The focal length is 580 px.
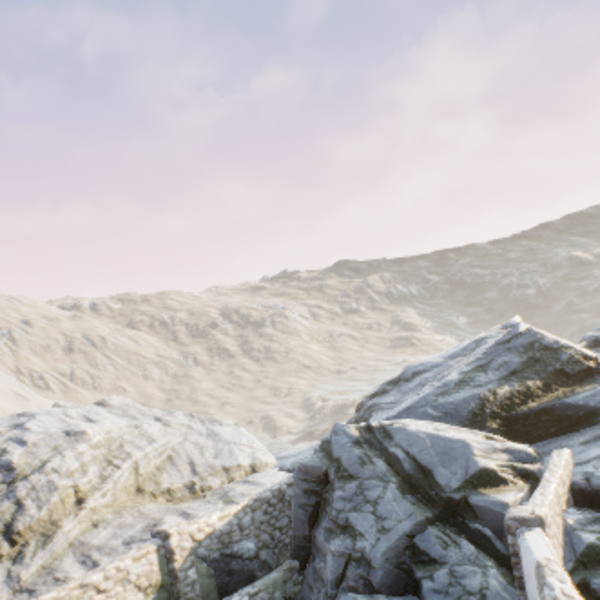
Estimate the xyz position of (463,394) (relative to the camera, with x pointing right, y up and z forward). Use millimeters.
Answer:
(5439, -3235, 18590)

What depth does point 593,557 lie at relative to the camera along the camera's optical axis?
39.0 ft

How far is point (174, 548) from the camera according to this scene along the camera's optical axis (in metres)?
14.0

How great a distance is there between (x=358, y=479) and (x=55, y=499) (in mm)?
9864

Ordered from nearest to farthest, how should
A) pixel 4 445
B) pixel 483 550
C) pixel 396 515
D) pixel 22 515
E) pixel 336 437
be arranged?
pixel 483 550
pixel 396 515
pixel 336 437
pixel 22 515
pixel 4 445

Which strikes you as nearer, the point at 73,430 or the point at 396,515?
the point at 396,515

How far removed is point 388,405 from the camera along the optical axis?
893 inches

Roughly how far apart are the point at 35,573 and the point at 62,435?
23.7ft

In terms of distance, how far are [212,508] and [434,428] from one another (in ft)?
25.3

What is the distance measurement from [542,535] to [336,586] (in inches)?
228

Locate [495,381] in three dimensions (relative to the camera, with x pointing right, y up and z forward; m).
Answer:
(6.71, -2.90, 19.12)

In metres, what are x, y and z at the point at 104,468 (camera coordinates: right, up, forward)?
(-6.99, -6.24, 20.81)

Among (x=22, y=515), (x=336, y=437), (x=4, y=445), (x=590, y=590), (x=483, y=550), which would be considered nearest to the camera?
(x=590, y=590)

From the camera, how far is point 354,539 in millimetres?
13338

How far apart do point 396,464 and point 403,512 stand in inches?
65.6

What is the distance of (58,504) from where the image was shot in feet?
59.4

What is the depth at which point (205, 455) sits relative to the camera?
23346 mm

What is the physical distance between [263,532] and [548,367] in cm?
1139

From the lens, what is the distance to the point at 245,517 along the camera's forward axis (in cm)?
1649

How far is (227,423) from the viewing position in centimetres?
2690

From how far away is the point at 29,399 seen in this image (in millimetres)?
76720

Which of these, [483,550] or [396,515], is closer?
[483,550]

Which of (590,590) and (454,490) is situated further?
(454,490)
